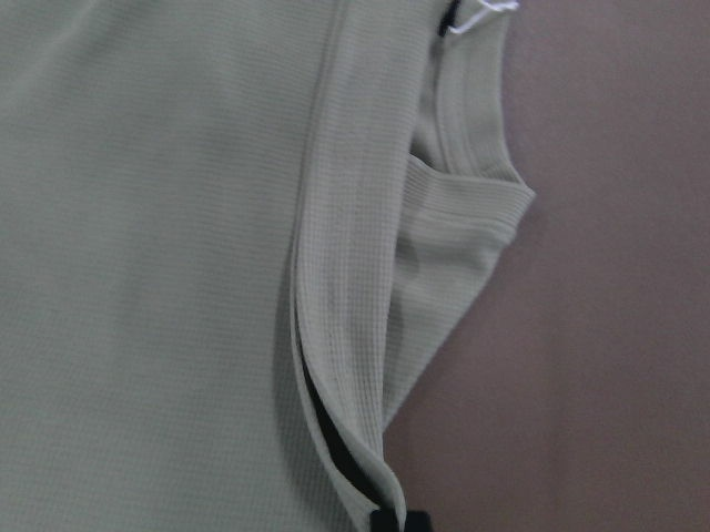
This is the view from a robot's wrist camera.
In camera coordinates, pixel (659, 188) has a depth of 22.7 cm.
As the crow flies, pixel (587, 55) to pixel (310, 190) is 14.6 cm.
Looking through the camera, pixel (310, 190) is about 20.3 cm away.
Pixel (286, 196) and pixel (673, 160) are 17.4 cm apart.
